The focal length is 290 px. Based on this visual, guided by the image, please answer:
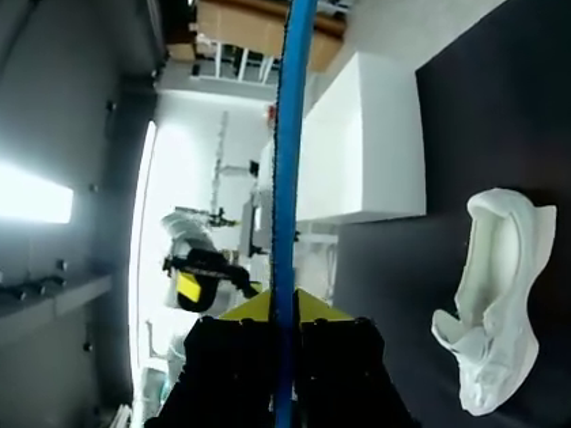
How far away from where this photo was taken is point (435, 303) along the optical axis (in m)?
0.430

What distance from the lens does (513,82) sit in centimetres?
27.9

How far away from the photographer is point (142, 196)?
4.421 m

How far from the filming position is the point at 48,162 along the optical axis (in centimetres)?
262.8

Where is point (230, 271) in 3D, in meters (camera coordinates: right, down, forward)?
(-0.088, 0.093, 0.452)

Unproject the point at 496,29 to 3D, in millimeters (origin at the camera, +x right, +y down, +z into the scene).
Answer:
(332, -276, 285)

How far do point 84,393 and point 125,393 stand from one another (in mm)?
971

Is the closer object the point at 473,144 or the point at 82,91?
the point at 473,144

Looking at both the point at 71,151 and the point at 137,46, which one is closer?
the point at 71,151

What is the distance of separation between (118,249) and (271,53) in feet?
13.027

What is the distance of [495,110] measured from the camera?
32.1cm

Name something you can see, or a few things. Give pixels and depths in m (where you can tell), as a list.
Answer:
- white box (373, 154): 0.456 m
- insole (284, 140)

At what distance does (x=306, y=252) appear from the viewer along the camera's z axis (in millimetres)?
3586

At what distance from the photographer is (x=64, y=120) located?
9.172 feet

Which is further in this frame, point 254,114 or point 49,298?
point 254,114

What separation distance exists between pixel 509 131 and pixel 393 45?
2.012 metres

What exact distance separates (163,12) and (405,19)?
383.4cm

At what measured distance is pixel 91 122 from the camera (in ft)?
11.748
